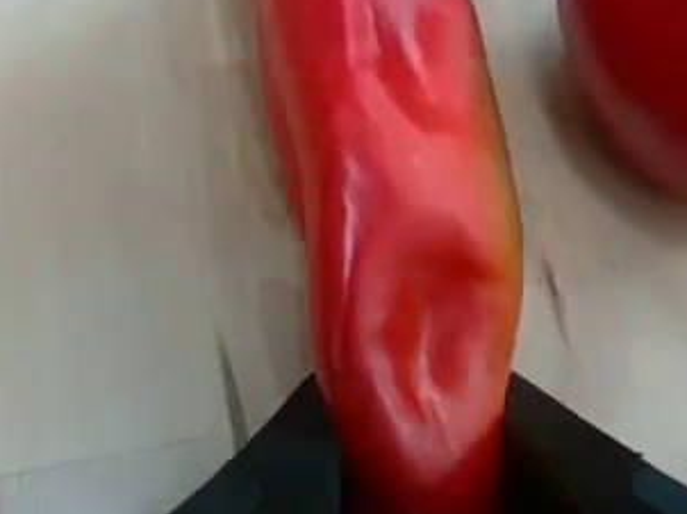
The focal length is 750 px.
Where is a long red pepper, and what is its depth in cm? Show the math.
Pixel: (376, 80)
Edge pixels: (308, 259), (517, 226)
Span in the image = sqrt((517 - 308)**2 + (259 - 226)**2) = 212 px
Physical span ~ 2.7 cm
Distance from the camera = focal length * physical span / span in the image = 750 * 2.7 / 212 = 9.6 cm
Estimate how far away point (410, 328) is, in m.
0.09
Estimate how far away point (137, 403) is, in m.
0.11
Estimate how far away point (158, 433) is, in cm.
10.8
